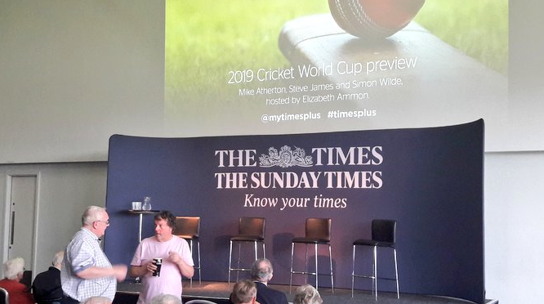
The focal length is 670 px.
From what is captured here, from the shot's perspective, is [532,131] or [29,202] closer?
[532,131]

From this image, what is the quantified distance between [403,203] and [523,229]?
1384mm

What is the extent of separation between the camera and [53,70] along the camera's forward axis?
10.6 metres

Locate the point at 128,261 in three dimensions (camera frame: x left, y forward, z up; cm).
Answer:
(201, 951, -154)

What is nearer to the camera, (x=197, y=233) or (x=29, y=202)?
(x=197, y=233)

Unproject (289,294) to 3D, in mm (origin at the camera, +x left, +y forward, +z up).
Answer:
(-205, 7820, -1658)

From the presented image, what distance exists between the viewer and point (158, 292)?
16.4 ft

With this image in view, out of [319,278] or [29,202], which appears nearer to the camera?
[319,278]

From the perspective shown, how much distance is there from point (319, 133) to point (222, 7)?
7.47ft

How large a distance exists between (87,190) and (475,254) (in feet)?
19.5

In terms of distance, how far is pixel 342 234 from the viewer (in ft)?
27.5

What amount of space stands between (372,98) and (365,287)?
230 centimetres

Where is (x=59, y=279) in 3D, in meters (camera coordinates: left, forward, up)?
(1.52, 4.84, -0.91)

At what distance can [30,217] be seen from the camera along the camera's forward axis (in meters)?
10.9

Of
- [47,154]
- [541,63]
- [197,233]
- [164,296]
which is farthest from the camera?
[47,154]

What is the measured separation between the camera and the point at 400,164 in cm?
803

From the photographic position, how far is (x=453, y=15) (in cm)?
775

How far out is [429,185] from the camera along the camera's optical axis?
7.83m

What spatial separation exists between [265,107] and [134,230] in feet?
8.41

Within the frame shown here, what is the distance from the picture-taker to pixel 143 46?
32.4ft

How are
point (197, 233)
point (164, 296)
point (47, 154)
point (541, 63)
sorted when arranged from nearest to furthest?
point (164, 296)
point (541, 63)
point (197, 233)
point (47, 154)

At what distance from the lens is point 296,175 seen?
342 inches

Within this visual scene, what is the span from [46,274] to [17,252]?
6.61m
